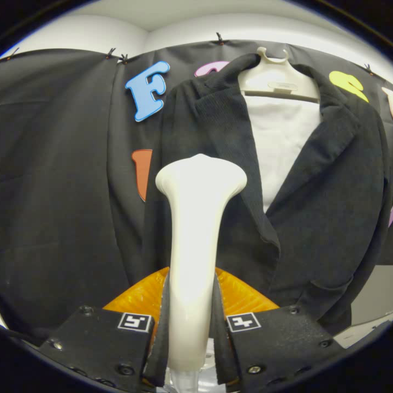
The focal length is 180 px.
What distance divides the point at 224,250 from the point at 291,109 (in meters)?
0.248

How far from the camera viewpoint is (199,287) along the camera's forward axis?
10.2 cm

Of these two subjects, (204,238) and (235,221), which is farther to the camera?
(235,221)

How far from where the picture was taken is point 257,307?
0.252ft

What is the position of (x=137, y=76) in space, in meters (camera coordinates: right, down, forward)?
(-0.297, -0.705, 0.644)

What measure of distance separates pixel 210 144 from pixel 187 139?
0.139 feet

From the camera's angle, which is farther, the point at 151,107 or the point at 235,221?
the point at 151,107

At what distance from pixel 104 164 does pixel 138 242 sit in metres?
0.479

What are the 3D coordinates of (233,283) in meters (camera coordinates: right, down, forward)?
(0.026, 0.070, 0.107)

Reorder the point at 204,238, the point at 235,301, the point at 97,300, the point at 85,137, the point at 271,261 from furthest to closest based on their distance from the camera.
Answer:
1. the point at 97,300
2. the point at 85,137
3. the point at 271,261
4. the point at 204,238
5. the point at 235,301

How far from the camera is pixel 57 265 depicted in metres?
0.561

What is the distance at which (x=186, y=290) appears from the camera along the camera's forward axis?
10.0 cm

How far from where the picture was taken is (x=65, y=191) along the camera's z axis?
0.588 meters

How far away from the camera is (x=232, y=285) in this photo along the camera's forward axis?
0.346ft

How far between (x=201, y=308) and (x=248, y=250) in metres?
0.147

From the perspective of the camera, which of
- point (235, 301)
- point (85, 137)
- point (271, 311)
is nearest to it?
point (271, 311)

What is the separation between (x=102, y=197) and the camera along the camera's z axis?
747mm

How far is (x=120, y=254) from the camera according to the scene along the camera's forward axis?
0.873 meters

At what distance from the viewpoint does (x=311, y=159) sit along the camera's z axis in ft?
0.576

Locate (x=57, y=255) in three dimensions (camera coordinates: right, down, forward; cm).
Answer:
(-63.9, 30.7, 56.6)

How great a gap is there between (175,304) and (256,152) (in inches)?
8.19

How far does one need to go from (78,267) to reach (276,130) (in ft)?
3.203

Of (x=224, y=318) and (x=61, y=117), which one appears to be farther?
(x=61, y=117)
